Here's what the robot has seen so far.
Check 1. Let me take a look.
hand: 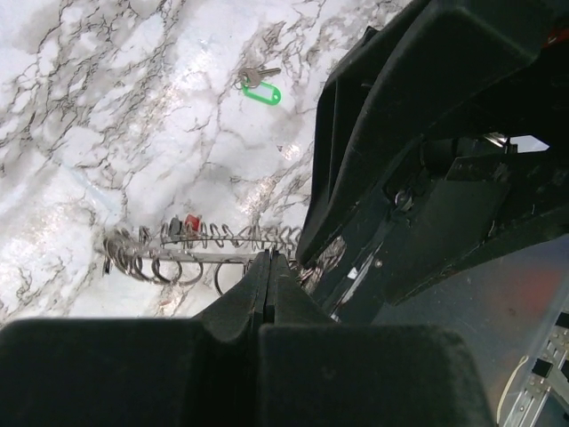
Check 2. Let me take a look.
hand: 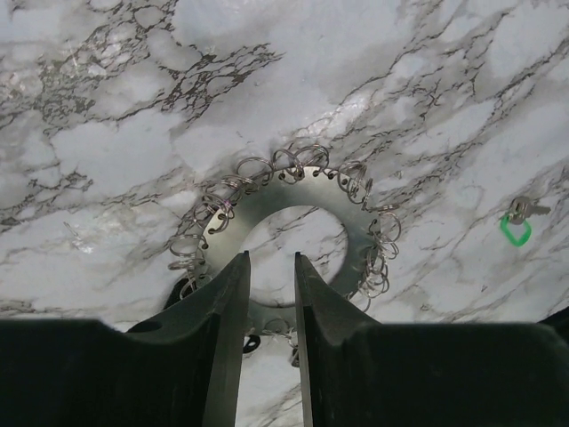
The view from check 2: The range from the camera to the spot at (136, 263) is 21.7cm.
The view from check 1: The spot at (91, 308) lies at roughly 34.5cm from the camera.
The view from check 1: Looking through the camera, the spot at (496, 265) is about 60.0cm away.
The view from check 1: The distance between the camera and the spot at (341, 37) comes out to 45.7cm.
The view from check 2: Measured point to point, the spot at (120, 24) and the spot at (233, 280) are 13.4cm apart.
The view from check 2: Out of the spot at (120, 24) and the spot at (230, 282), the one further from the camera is the spot at (120, 24).
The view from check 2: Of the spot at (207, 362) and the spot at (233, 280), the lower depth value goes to the spot at (207, 362).
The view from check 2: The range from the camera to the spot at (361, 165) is 23.5cm.
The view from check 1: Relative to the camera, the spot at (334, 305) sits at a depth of 46.5cm.
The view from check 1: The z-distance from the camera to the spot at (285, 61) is 42.4cm.
